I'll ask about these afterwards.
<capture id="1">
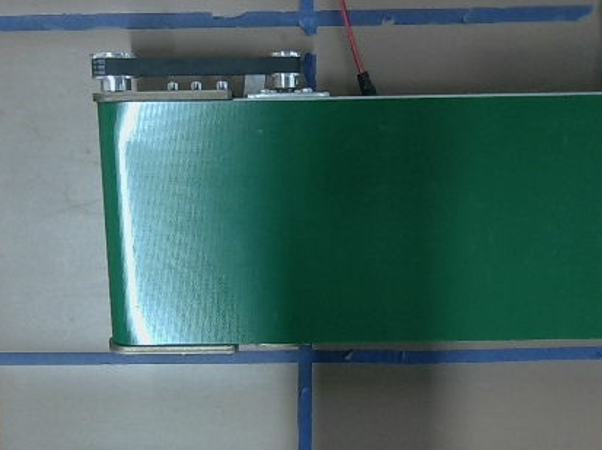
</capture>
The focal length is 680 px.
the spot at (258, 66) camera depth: 40.7 cm
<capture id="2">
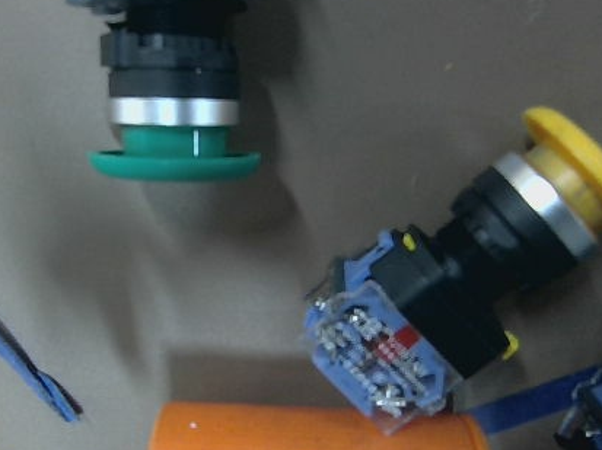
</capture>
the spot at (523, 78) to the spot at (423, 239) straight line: 4.9 cm
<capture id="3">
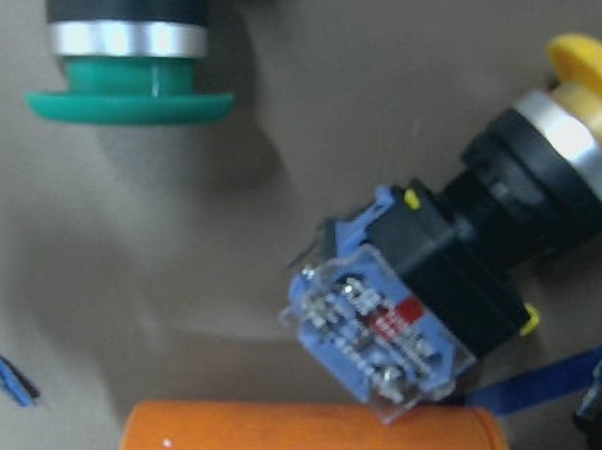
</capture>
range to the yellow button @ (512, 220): 12.7 cm
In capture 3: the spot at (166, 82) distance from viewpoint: 11.7 cm
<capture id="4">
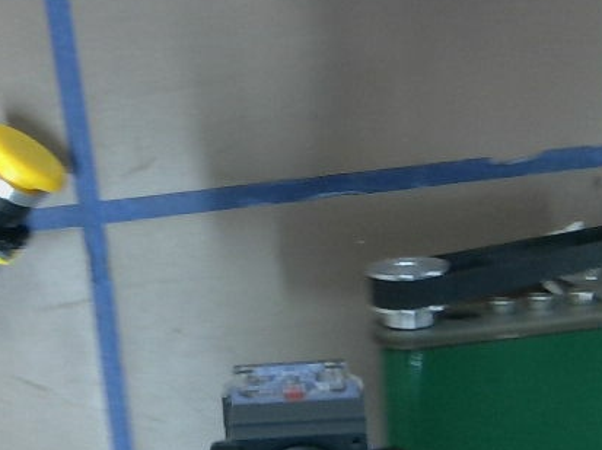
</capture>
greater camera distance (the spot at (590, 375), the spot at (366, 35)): the spot at (366, 35)
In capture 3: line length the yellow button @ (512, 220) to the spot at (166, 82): 6.7 cm
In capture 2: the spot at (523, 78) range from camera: 17.0 cm
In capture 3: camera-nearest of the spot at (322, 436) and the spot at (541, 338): the spot at (322, 436)
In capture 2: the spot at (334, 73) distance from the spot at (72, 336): 10.0 cm
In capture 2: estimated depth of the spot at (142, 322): 18.3 cm
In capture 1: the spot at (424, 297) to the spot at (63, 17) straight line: 29.4 cm
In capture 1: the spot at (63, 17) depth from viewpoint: 43.7 cm
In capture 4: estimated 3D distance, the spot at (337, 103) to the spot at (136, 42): 8.8 cm
